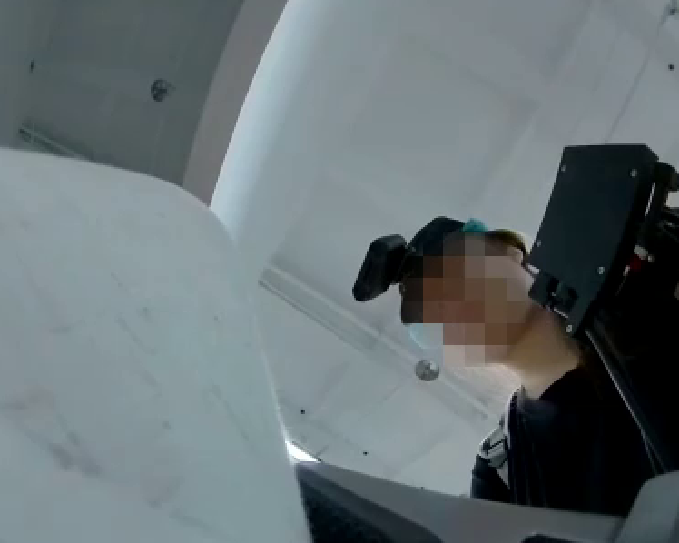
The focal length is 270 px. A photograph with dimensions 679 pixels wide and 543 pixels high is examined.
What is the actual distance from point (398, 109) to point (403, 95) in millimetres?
126

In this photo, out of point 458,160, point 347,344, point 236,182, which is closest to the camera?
point 236,182

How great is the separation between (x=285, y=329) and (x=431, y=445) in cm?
210.7

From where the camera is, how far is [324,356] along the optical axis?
2.65 meters

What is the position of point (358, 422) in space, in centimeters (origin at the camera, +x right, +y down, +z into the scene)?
(26.2, 166.1, 278.0)

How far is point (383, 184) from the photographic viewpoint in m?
2.28

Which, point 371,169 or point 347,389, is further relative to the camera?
point 347,389

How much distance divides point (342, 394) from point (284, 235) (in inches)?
68.82

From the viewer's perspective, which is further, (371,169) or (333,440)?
(333,440)

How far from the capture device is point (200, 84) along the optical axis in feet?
5.43

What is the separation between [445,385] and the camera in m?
2.50

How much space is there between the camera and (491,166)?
2.12 metres

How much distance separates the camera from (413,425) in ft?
8.75

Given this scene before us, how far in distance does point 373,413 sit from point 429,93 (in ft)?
9.81

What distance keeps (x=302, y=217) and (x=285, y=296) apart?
754 millimetres

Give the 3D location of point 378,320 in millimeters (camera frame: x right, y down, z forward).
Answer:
(369, 448, 2546)

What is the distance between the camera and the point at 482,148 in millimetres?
2095

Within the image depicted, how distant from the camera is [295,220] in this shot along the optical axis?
245.1cm

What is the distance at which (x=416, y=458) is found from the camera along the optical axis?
277.1cm

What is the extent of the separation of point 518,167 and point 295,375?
2.81 meters

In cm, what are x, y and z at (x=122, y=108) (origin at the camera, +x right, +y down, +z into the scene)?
(-168.3, -146.4, 174.2)

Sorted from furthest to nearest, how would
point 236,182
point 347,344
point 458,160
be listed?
point 347,344
point 458,160
point 236,182
